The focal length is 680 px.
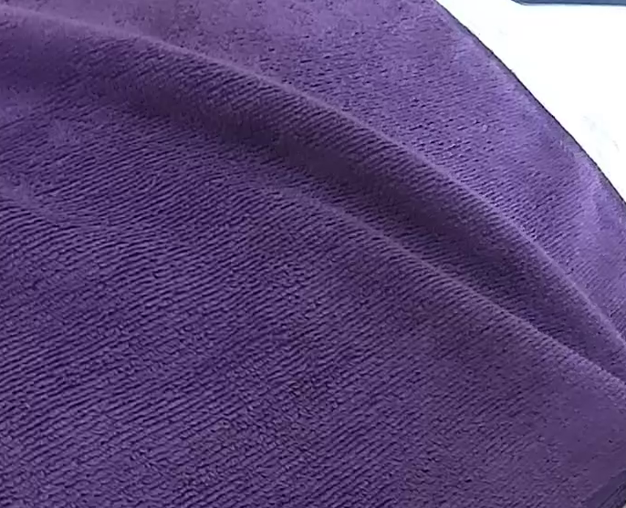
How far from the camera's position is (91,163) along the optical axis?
204 mm

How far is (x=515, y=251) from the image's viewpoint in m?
0.247

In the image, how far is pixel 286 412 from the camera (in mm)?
181

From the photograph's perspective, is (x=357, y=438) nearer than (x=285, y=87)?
Yes

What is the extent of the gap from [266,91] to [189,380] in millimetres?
113

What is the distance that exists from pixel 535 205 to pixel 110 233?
17.3 cm

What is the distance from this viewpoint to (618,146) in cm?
34.5

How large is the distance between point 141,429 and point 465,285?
0.395 feet

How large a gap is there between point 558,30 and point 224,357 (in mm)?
330

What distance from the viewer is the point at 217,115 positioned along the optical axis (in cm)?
23.1

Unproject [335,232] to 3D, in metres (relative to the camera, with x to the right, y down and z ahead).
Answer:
(0.007, -0.007, 0.221)

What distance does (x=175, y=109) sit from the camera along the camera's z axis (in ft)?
0.743

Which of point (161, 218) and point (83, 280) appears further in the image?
point (161, 218)

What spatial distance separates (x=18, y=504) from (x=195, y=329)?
68 millimetres

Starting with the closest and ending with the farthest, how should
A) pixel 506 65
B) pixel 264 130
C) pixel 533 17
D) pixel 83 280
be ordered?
pixel 83 280 < pixel 264 130 < pixel 506 65 < pixel 533 17

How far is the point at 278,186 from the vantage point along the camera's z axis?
0.224m

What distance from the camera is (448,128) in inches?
11.05

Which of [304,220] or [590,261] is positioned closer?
[304,220]

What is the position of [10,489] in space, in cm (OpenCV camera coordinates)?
(-7.2, 5.4, 14.3)

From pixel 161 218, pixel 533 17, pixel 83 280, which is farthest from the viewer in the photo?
pixel 533 17

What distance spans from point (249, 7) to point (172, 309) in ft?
0.510

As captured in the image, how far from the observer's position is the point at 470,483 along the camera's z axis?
0.190m

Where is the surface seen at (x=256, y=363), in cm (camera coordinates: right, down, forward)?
(-1.5, 3.0, 18.6)
